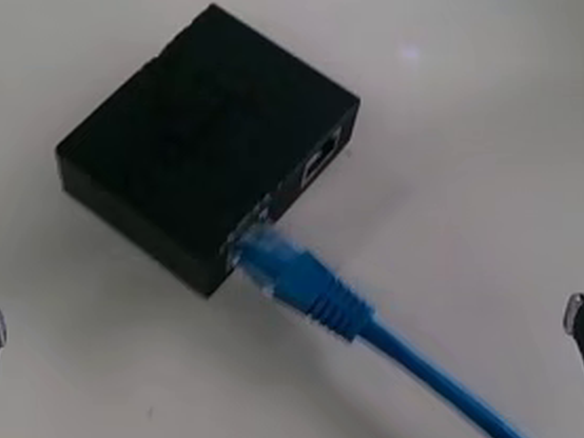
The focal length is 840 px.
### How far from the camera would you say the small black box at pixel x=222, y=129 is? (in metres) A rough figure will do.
~0.19 metres

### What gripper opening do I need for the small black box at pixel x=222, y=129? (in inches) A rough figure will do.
~2 inches

